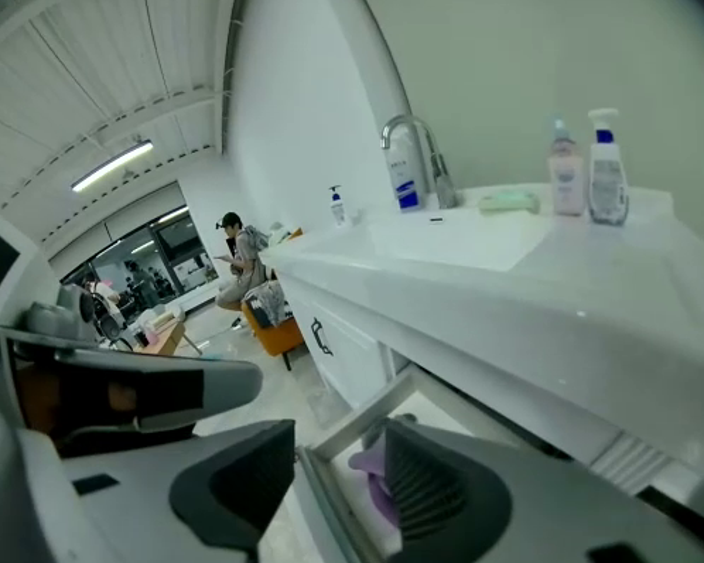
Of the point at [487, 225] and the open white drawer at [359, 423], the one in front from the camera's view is the open white drawer at [359, 423].
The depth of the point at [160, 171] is 302.7 centimetres.
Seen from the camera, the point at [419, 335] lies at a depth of 22.1 centimetres.
